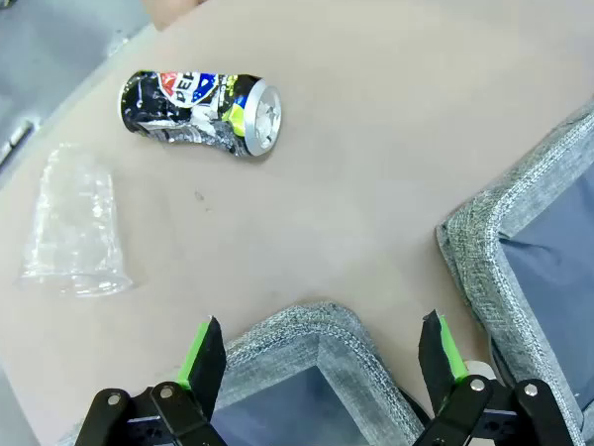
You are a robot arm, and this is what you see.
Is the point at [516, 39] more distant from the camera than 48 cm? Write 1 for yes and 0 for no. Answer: 0
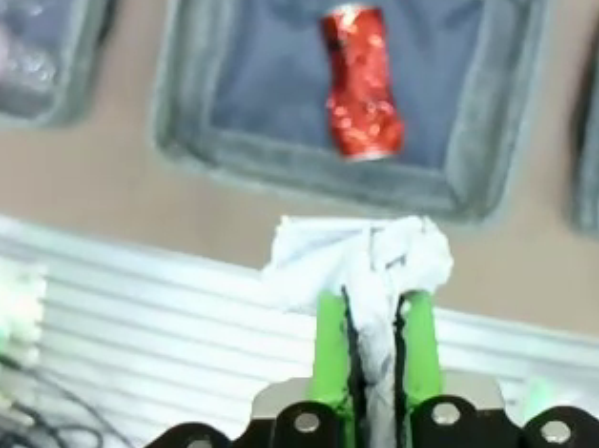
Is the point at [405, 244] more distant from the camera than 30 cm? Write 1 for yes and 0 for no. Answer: 0
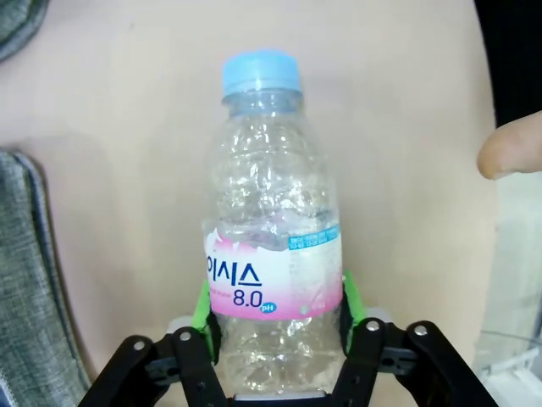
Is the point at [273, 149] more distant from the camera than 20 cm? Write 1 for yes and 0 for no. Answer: 0
